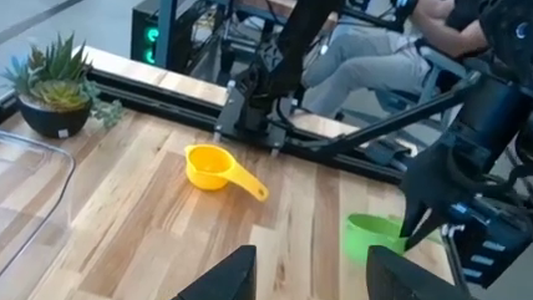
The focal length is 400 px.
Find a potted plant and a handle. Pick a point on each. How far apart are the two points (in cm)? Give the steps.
Potted plant: pixel (55, 90), depth: about 59.0 cm
Handle: pixel (237, 174), depth: about 59.9 cm
Difference across the image: about 29.5 cm
Depth difference = 59.9 - 59.0 = 0.9 cm
Straight-line distance = sqrt(difference across the image^2 + depth difference^2) = sqrt(29.5^2 + 0.9^2) = 29.5 cm
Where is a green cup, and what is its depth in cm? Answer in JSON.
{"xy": [370, 229], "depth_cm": 59.1}
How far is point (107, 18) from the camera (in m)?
3.078
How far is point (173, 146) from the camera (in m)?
0.679
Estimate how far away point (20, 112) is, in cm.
63.4
